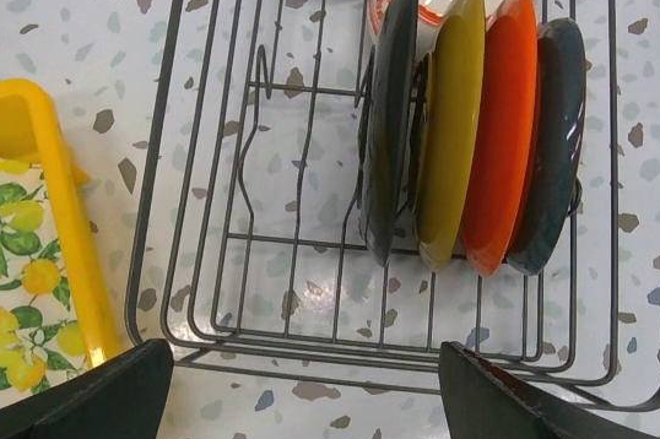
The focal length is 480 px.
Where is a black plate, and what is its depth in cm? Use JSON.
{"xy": [561, 47], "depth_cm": 22.2}
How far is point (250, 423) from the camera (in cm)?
30.9
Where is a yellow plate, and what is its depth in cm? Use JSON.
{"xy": [458, 57], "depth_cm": 20.4}
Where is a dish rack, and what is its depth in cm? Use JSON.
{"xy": [271, 287], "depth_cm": 32.5}
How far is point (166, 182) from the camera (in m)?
0.33
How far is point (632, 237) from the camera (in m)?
0.34
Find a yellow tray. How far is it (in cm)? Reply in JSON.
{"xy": [5, 120], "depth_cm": 29.2}
